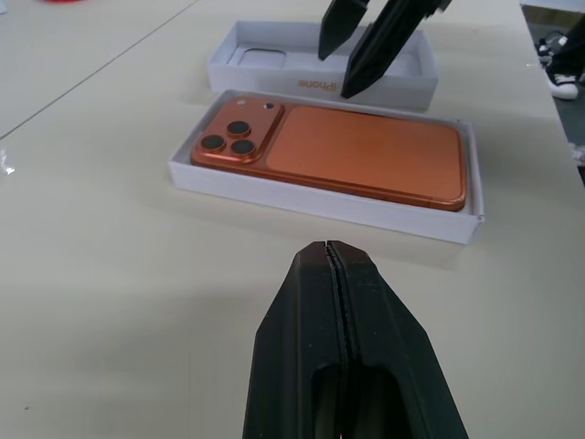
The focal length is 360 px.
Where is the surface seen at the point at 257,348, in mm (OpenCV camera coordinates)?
(-6, 23, 64)

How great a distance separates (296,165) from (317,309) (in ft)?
0.462

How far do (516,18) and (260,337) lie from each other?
1.719 ft

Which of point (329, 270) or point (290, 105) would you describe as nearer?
point (329, 270)

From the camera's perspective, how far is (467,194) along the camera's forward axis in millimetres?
187

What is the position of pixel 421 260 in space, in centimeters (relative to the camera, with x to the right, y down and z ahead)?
(6.8, 2.1, 18.9)

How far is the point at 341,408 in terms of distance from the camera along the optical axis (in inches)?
2.46

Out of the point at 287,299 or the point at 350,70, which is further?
the point at 350,70

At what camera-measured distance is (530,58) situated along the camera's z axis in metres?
0.355

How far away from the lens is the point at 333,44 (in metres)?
0.270

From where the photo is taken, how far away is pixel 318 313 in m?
0.065

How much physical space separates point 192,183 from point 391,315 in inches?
6.82

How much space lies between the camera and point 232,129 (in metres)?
0.214

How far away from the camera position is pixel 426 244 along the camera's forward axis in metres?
0.196

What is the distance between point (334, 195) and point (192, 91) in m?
0.183

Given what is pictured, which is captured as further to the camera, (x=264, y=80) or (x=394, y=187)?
(x=264, y=80)

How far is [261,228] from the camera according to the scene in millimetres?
204
